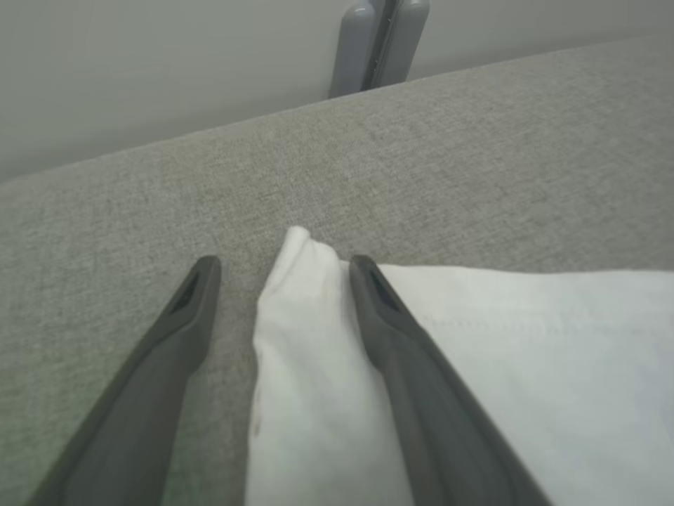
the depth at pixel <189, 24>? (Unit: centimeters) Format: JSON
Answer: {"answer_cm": 30.0}
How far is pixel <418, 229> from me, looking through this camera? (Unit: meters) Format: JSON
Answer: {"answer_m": 0.124}
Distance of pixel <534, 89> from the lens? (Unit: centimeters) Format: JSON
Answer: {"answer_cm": 17.0}
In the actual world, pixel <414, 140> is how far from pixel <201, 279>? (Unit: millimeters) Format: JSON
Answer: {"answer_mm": 104}
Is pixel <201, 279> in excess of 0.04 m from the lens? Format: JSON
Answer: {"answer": true}
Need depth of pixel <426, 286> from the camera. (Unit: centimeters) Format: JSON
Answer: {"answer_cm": 11.2}
